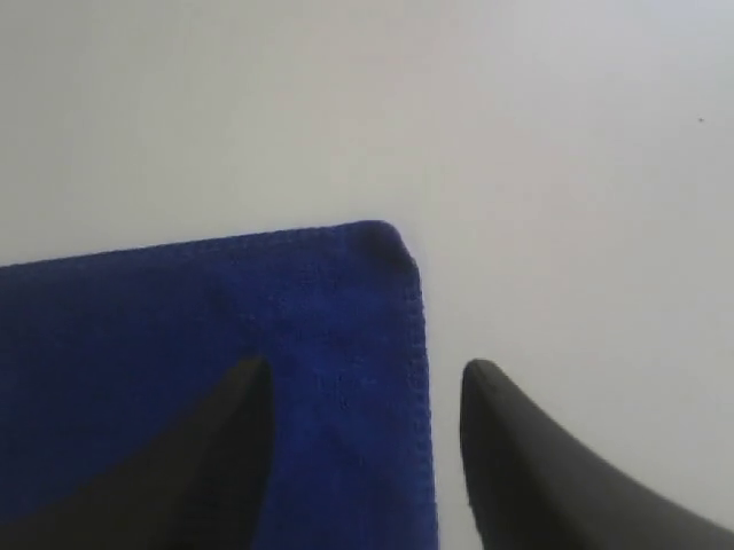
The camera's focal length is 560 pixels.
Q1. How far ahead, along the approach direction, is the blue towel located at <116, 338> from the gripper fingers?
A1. 0.060 meters

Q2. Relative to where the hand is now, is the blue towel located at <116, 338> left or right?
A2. left

